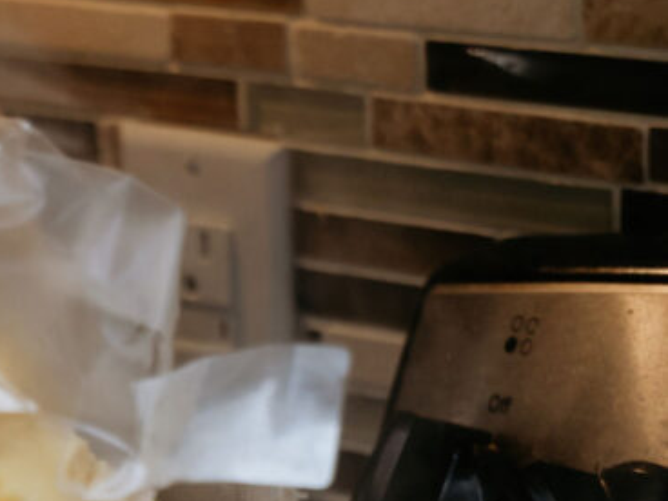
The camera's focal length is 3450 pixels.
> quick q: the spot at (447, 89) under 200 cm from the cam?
yes
